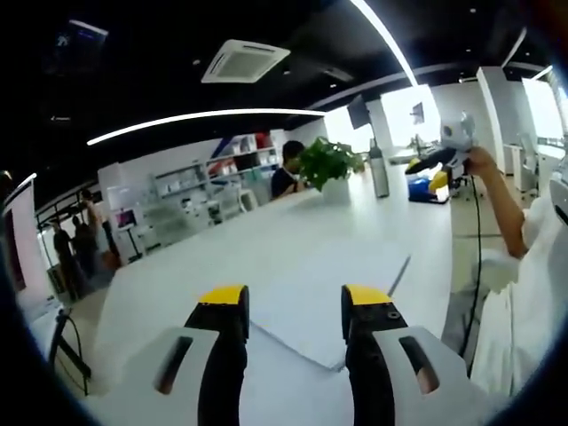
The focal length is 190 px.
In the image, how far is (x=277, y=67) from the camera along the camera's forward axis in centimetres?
281.8

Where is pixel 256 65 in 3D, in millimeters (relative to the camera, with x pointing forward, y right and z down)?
(2034, -511, -2007)

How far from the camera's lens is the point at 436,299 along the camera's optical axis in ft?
0.661

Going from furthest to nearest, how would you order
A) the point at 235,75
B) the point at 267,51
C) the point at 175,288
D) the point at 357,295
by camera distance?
the point at 235,75 > the point at 267,51 > the point at 175,288 > the point at 357,295

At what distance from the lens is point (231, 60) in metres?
1.747

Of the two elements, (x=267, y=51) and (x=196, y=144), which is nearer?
(x=267, y=51)

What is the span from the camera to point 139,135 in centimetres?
319.7

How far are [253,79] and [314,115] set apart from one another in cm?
404.1

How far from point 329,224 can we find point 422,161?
40.5 centimetres

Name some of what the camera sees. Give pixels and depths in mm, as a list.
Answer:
- long white table (221,257): 608 mm

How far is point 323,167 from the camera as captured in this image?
867 mm

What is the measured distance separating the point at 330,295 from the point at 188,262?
0.578 metres

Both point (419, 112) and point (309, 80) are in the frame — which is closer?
point (419, 112)

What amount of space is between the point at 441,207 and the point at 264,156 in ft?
19.784

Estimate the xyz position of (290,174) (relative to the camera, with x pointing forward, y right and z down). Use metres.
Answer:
(1.818, -0.018, -0.334)

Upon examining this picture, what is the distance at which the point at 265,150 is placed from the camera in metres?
6.161

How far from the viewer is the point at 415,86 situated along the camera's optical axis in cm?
356.5

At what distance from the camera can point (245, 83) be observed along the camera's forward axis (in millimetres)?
3072
